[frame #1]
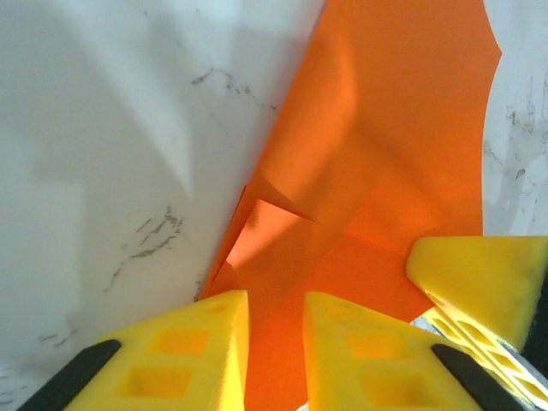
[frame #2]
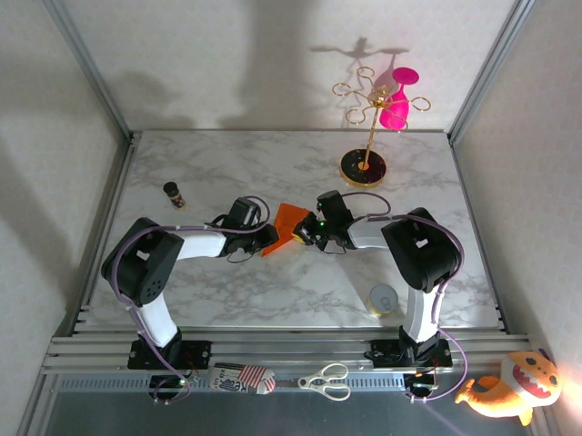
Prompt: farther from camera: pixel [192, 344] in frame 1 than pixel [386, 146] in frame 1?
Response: no

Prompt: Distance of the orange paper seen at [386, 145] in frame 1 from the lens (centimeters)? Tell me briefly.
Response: It's 11.7 cm away.

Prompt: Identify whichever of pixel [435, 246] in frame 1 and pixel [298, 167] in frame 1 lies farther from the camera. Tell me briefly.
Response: Pixel [435, 246] in frame 1 is the more distant one.

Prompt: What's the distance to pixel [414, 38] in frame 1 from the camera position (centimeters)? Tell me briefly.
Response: Estimated at 11.8 cm.

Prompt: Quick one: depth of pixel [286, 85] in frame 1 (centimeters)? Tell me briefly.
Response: 8.9 cm, roughly.

